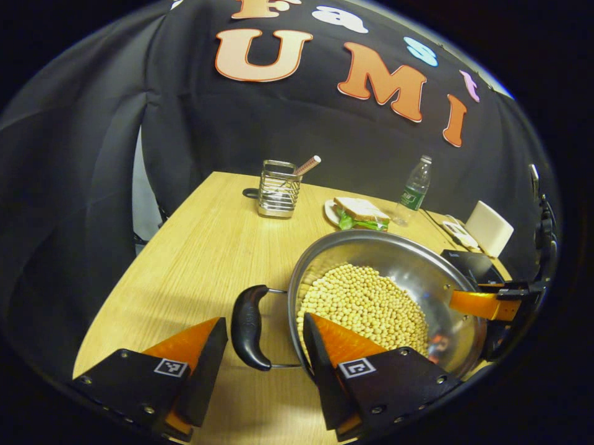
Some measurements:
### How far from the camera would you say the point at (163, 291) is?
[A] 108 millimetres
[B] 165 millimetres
B

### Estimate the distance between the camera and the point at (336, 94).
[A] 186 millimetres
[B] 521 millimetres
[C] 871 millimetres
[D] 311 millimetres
B

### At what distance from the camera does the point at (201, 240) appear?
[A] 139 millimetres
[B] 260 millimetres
B

